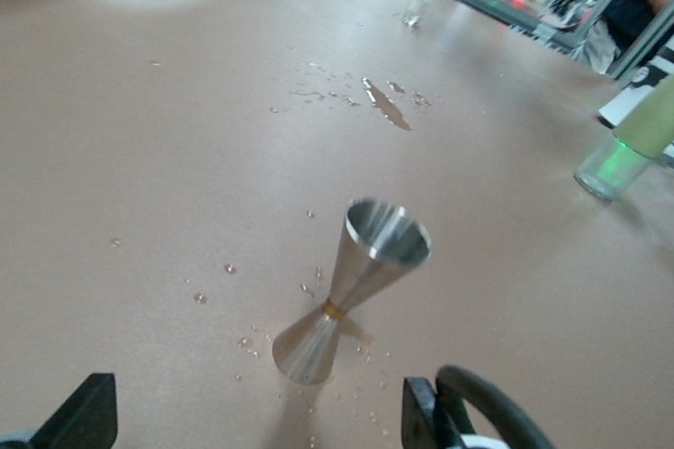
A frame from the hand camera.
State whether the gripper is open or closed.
The gripper is open.

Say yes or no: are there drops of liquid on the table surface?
Yes, there are.

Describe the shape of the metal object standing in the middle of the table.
An hourglass shape

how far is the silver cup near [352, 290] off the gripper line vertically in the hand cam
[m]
Roughly 0.016 metres up.

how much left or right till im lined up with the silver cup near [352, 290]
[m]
It's 0.043 metres right.

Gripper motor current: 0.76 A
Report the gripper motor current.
0.76 A

